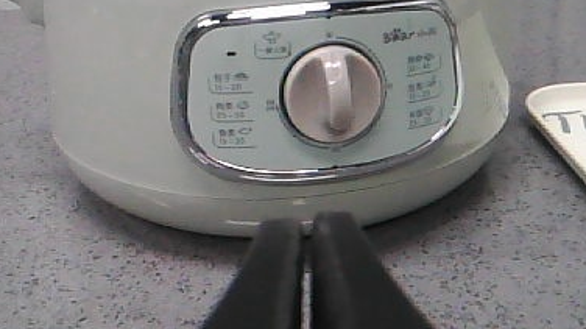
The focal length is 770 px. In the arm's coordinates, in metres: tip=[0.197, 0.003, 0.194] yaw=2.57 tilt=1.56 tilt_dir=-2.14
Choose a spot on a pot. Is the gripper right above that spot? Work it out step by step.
Pot: pixel (267, 52)
Going straight down, the gripper lands: below the image
Offset right in the image ~ -0.012 m
Offset up in the image ~ 0.177 m
Image right, in the arm's axes = (cos(yaw), sin(yaw)) = (cos(2.57), sin(2.57)) = (-0.841, 0.541)
Image up, in the arm's axes = (-sin(yaw), cos(yaw)) = (-0.541, -0.841)
Move = offset right * image right + offset up * image up = -0.012 * (-0.841, 0.541) + 0.177 * (-0.541, -0.841) = (-0.086, -0.155) m
New position = tip + move = (0.197, 0.003) + (-0.086, -0.155) = (0.111, -0.152) m
Distance to move = sqrt((-0.086)**2 + (-0.155)**2) = 0.177 m
Lined up (within 0.02 m)? 0.177 >= 0.02, so no
